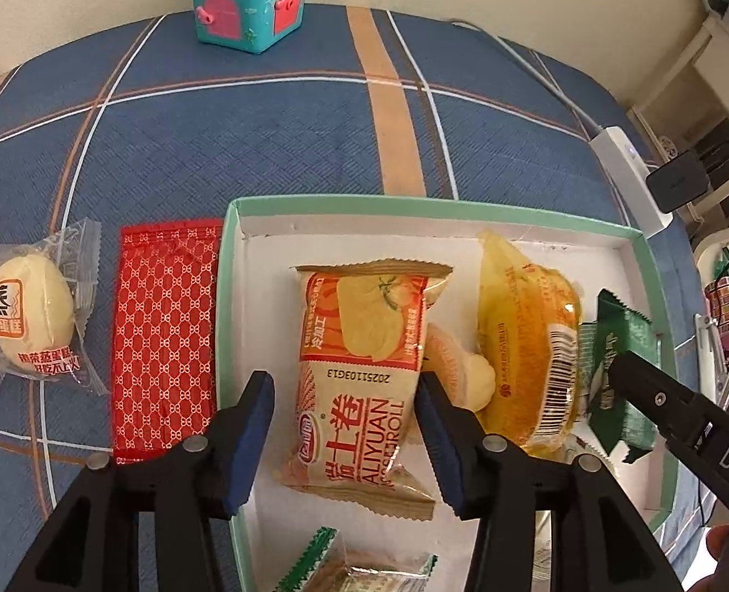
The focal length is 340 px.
Query: What's the distance to the spot at (231, 173) from the camera position in inches?
Result: 6.4
Query: Compute the depth of the spot at (272, 473) in camera coordinates. I need it in inches.
Result: 5.0
Query: Please tell me the depth of the spot at (588, 433) as seen from the camera. I need it in inches.
Result: 6.5
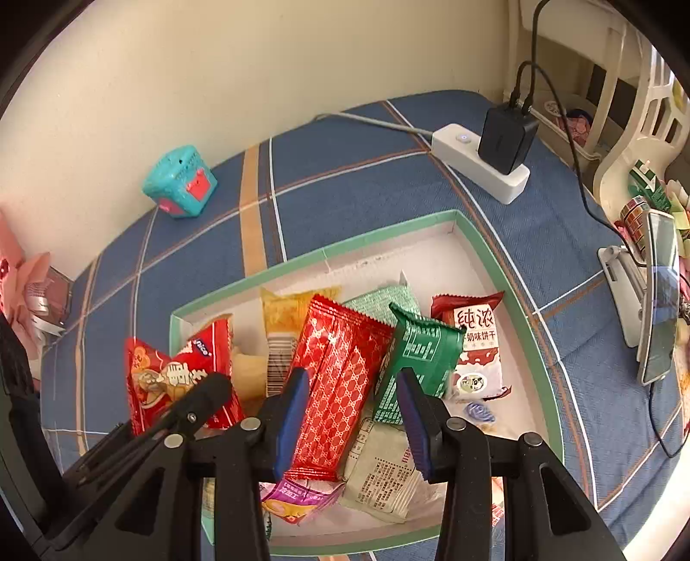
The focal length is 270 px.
Query: What's the distance to the spot at (515, 349) from the camera position in inches?
Result: 6.8
Query: Compute the depth of the spot at (318, 135) in camera coordinates. I need it in inches.
Result: 12.8
Query: Please tell me the depth of the spot at (317, 304) as seen from the camera. I need it in inches.
Result: 6.0
